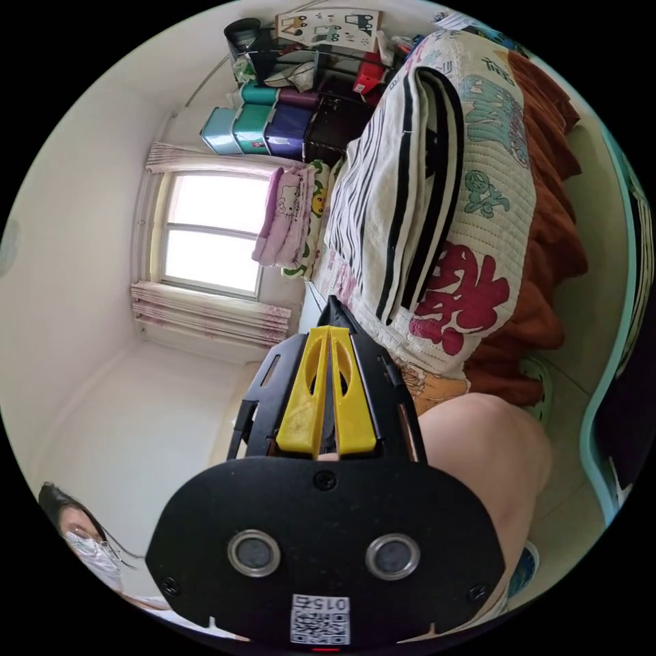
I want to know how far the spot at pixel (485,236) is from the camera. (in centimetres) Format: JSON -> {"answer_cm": 17.0}
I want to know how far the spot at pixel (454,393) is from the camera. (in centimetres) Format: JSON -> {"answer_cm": 24.2}
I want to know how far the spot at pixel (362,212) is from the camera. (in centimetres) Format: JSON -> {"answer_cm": 24.1}
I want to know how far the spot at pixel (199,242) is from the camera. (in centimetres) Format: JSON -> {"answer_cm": 225.6}
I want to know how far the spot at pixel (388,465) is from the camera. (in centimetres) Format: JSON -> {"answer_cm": 4.7}
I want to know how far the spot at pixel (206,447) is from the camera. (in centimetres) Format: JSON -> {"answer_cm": 151.9}
